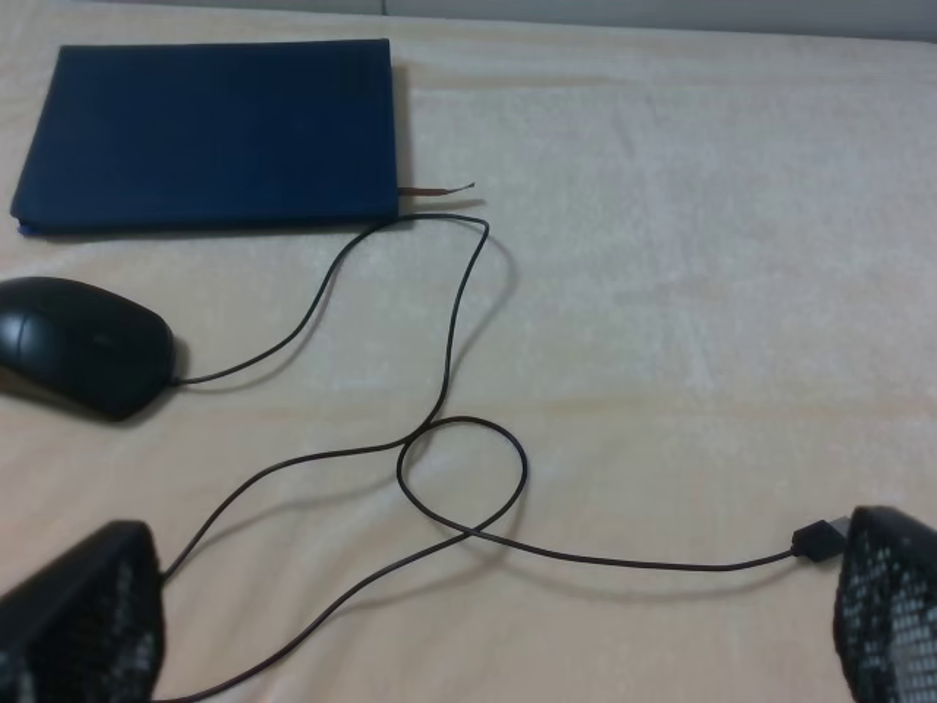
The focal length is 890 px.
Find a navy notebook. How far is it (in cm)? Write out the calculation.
Pixel: (210, 135)
Opposite edges: (34, 141), (392, 132)
Size in the image = sqrt((392 - 34)**2 + (141 - 132)**2) = 358 px
Real size ~ 20.9 cm
Distance = focal length * real size / size in the image = 890 * 20.9 / 358 = 52.0 cm
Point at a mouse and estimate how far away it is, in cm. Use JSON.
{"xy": [98, 352], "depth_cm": 41.8}
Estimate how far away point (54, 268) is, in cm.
48.3
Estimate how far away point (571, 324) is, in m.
0.469
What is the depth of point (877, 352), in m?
0.464
